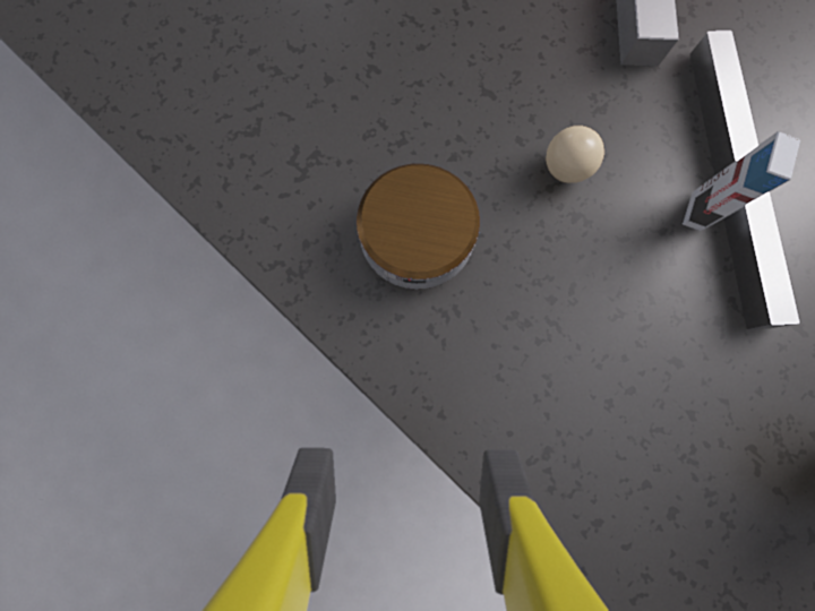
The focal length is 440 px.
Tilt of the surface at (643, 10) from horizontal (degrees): 1
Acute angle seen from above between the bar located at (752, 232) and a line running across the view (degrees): 87
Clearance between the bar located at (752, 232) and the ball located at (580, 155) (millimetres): 97
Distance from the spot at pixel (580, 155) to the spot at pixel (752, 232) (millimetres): 134
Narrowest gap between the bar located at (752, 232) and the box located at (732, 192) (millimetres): 8
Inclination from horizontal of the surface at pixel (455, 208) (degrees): 0
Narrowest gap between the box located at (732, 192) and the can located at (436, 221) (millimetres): 160
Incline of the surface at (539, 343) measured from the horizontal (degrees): 0
